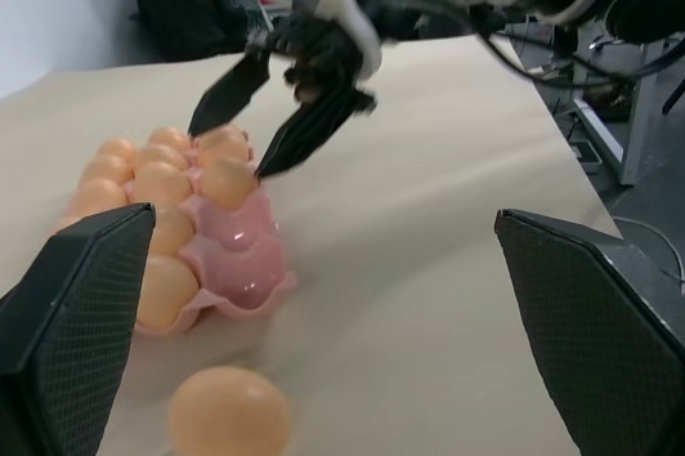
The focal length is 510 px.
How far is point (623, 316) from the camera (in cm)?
6.6
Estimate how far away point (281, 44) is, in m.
0.31
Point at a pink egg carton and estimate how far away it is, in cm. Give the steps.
Location: (233, 253)
Edges: (180, 252), (292, 289)
Size in the image = √((292 − 180)² + (289 − 252)²) = 118 px
Real size ≈ 6.9 cm
Depth = focal length × real size ÷ size in the image = 510 × 6.9 ÷ 118 = 29.8 cm
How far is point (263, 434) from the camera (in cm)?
20.1
